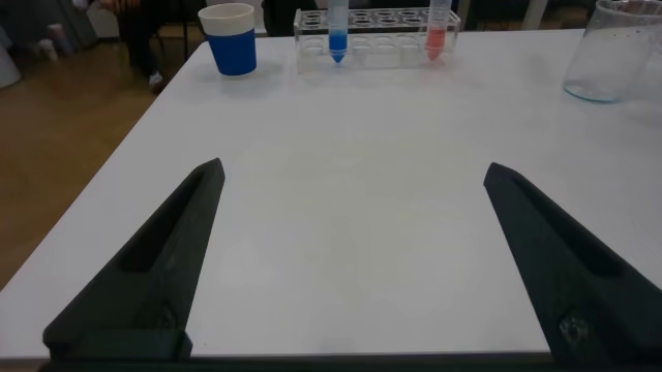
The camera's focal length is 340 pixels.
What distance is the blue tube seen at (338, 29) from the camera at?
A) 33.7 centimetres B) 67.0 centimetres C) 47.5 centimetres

C)

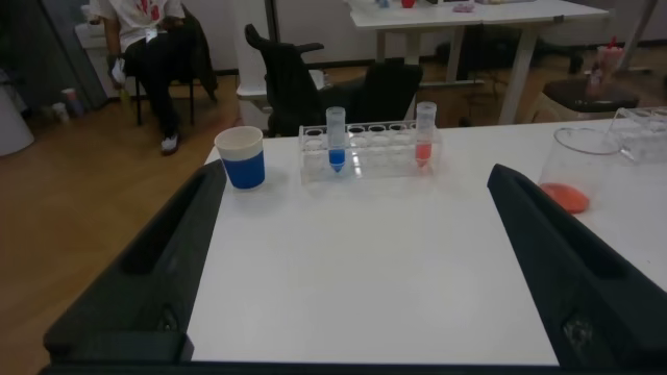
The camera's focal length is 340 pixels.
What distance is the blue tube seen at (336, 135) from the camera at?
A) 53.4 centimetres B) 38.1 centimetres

A)

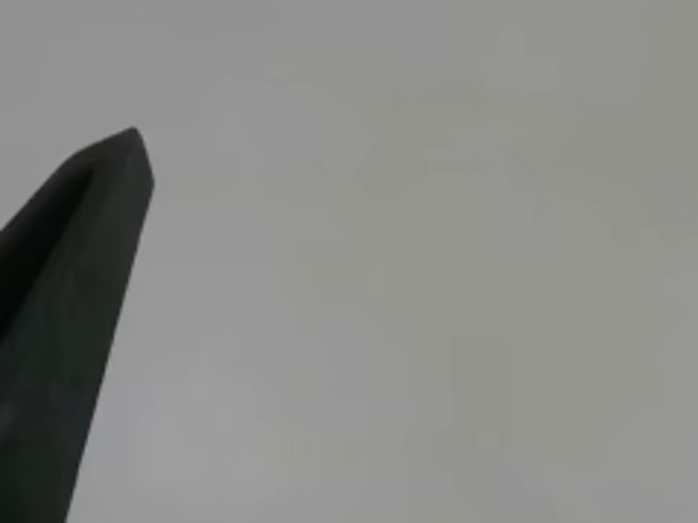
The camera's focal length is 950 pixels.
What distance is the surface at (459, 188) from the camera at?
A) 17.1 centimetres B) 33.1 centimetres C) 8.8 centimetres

B)

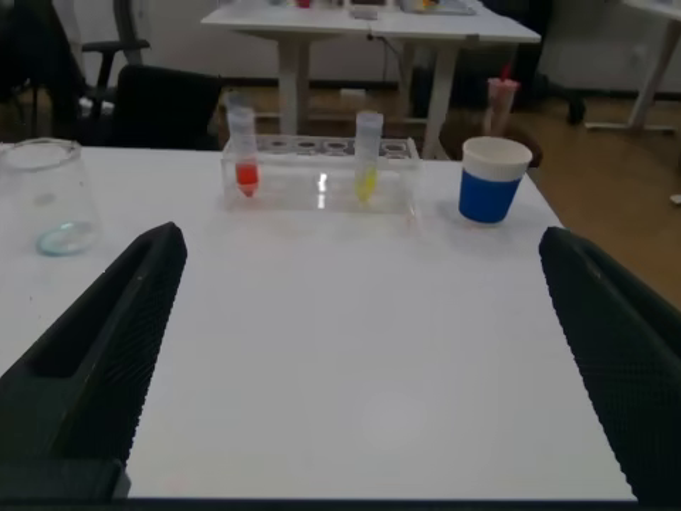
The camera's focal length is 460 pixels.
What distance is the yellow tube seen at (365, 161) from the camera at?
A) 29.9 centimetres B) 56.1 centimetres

B)

